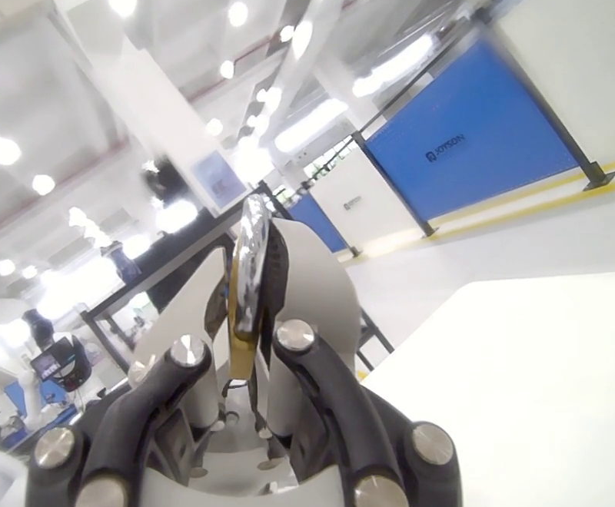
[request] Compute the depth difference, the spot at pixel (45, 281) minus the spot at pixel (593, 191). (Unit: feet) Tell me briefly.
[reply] Roughly 11.9 ft.
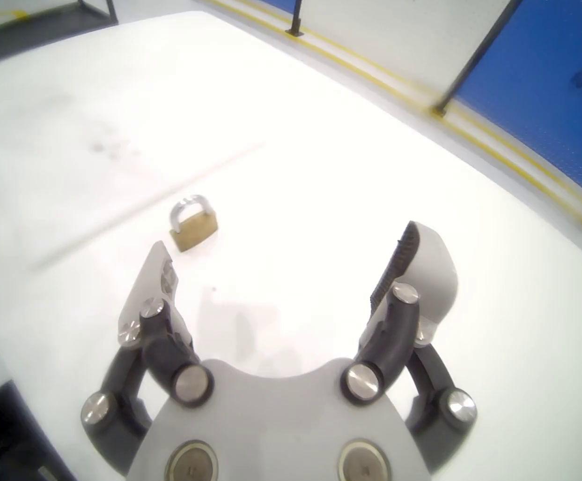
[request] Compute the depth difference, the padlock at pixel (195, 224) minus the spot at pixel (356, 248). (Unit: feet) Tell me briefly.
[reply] Roughly -0.2 ft.
